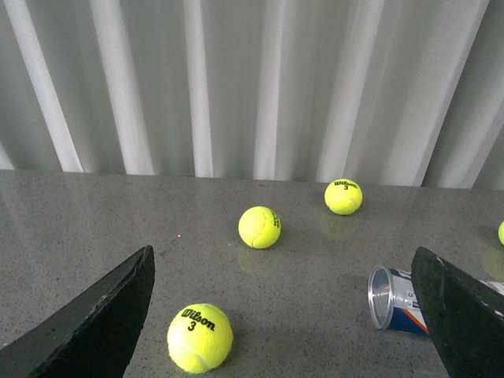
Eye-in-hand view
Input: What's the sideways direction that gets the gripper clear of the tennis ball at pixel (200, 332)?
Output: right
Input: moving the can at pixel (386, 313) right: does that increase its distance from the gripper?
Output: yes
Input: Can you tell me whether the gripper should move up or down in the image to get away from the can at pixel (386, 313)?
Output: up
